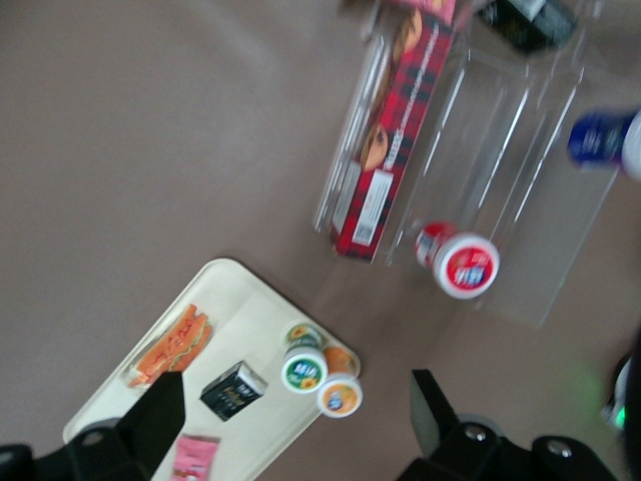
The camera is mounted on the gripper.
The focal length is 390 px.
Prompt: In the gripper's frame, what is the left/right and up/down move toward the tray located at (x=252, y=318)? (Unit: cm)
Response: 9.0 centimetres left, 9.9 centimetres down

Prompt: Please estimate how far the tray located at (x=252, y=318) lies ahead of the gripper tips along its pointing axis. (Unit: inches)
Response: 14.2 inches

